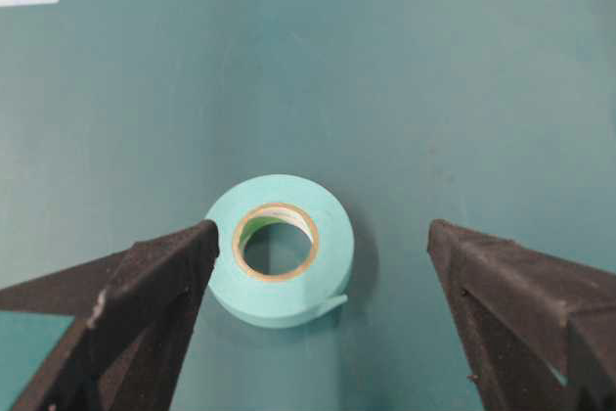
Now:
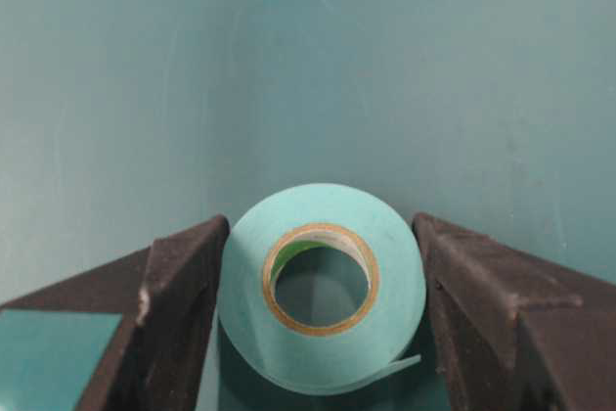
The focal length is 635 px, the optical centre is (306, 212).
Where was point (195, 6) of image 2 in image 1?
[187, 42]
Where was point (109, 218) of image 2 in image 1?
[117, 200]
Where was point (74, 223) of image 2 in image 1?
[91, 203]
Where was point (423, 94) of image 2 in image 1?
[360, 112]
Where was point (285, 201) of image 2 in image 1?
[251, 185]
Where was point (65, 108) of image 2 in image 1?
[84, 117]
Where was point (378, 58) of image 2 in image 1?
[327, 84]
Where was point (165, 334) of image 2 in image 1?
on the gripper
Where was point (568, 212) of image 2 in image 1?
[461, 199]
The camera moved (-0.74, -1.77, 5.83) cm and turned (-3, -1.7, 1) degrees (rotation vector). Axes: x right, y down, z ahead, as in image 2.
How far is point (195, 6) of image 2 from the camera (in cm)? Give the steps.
In image 1: (187, 42)
Lens distortion: small
With the camera's turn undone = (187, 42) rotated by (3, 1.7, -1) degrees = (201, 9)
Parallax in x = 201 - 195 = 6 px, too small to triangulate
Estimated depth: about 21.4 cm
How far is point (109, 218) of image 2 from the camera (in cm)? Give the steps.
In image 1: (117, 200)
Lens distortion: small
With the camera's turn undone = (117, 200) rotated by (3, 1.7, -1) degrees = (136, 170)
Parallax in y = 170 - 218 = -48 px
Pixels from centre = 170 - 212 = -42 px
Depth = (focal length * move down - pixels from centre * move ahead) / parallax = (635 * (-1.77) - (-42) * 5.83) / (-48) = (-1123.95 - (-244.86)) / (-48) = -879.09 / (-48) = 18.3 cm
